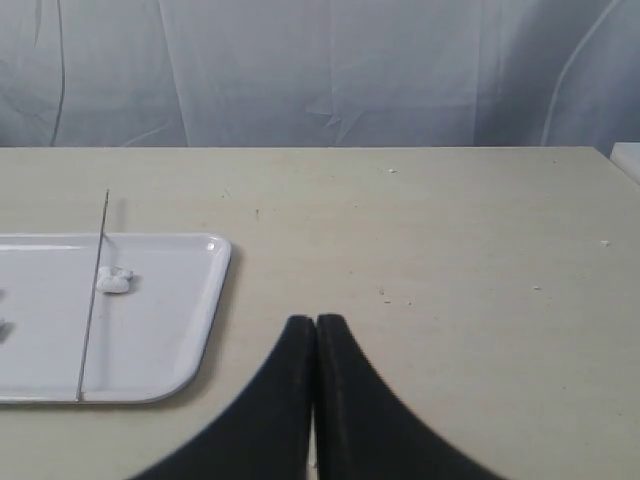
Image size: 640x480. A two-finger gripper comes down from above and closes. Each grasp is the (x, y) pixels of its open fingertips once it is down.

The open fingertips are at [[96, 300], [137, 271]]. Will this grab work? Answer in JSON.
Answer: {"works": true}

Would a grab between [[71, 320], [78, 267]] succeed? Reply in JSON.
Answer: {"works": false, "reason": "misses"}

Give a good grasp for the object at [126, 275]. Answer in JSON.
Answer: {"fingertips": [[110, 260], [117, 312]]}

